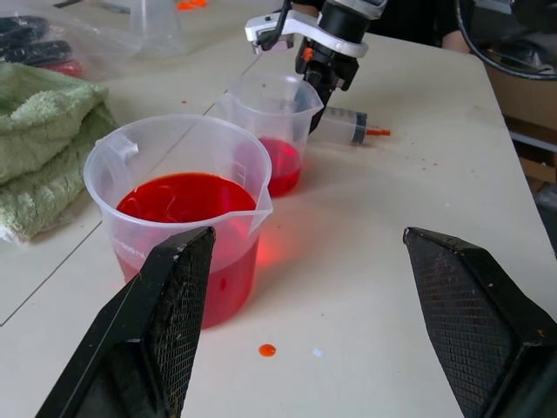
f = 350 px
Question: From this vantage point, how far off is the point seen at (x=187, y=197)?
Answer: 0.234 metres.

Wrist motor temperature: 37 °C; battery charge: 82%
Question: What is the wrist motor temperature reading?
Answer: The wrist motor temperature is 37 °C.

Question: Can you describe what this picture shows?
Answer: Two clear plastic beakers of red liquid stand on a light tabletop with a syringe and a green towel nearby, while black gripper fingers reach in from the bottom and another robotic gripper is at the top.

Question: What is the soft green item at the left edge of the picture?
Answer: A green towel

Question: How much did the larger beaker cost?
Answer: Can't tell from the photo

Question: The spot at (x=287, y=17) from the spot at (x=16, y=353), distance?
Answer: 0.320 metres.

